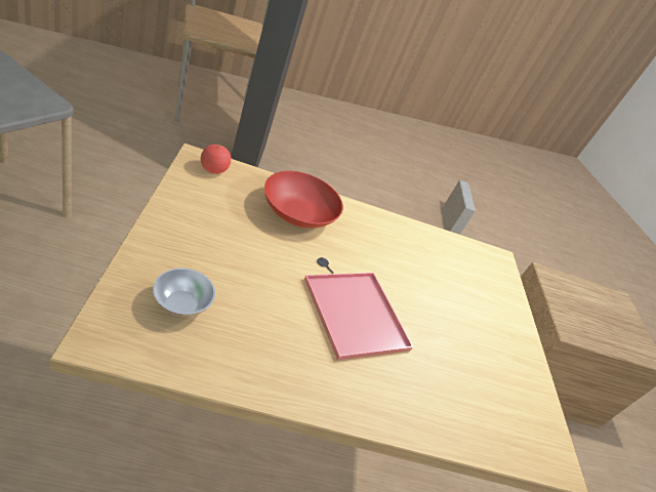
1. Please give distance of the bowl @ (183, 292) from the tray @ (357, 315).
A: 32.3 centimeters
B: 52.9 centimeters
A
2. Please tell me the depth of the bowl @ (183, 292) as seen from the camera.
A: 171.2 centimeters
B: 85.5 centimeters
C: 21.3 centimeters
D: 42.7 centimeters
B
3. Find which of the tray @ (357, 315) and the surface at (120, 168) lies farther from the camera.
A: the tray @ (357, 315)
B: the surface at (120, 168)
B
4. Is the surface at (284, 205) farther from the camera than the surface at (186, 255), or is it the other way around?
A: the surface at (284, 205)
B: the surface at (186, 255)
A
